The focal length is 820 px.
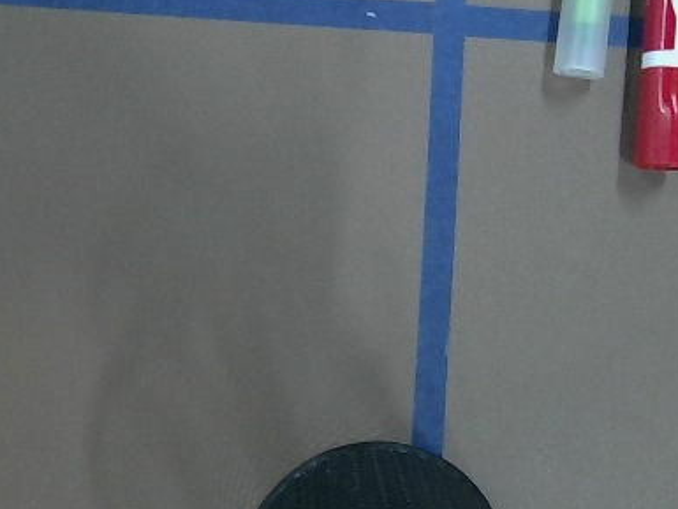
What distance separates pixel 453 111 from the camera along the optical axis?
0.835ft

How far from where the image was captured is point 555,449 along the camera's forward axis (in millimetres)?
260

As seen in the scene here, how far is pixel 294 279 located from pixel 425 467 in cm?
6.9

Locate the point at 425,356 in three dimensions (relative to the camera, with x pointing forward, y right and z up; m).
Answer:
(0.258, 0.027, -0.032)

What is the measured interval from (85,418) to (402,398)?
0.316 ft

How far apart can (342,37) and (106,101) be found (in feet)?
0.246

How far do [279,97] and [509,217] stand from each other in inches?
3.22

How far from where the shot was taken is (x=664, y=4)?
0.798 feet

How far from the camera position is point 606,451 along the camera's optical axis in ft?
0.855

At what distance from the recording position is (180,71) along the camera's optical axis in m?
0.251

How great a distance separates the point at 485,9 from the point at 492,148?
4.4cm

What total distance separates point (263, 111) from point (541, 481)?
145 millimetres

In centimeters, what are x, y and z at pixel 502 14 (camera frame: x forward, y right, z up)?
(25.4, 5.2, 7.6)

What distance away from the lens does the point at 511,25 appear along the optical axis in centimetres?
25.4

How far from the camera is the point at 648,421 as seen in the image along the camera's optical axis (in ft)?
0.855

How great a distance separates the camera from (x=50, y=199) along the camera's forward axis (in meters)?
0.252

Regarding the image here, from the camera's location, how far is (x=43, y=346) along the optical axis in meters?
0.254

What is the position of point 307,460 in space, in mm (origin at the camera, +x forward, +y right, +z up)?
(257, -10, -63)
